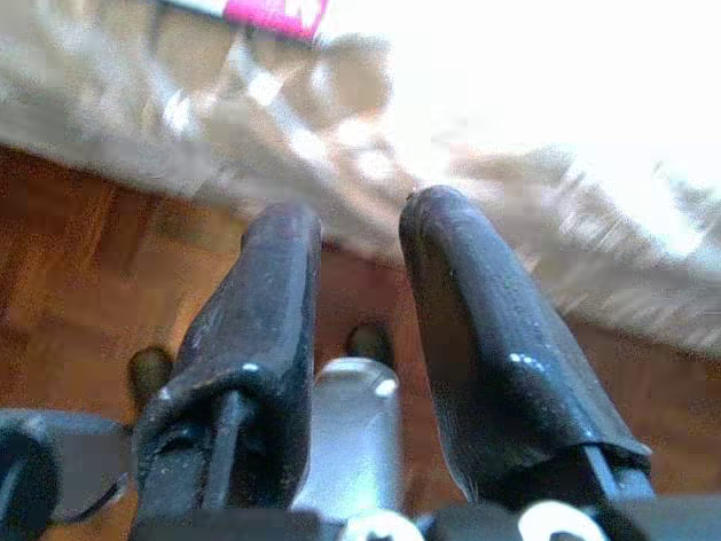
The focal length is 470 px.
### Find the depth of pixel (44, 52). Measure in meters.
It's roughly 0.263 m from the lens.

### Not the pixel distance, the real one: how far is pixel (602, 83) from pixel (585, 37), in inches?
roughly 1.0 in

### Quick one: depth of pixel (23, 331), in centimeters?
The depth is 67.7 cm.

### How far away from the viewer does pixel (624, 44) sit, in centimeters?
I'd say 23.7 cm.

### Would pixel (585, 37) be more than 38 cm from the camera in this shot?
No

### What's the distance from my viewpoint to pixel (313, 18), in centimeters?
That's 22.8 cm.

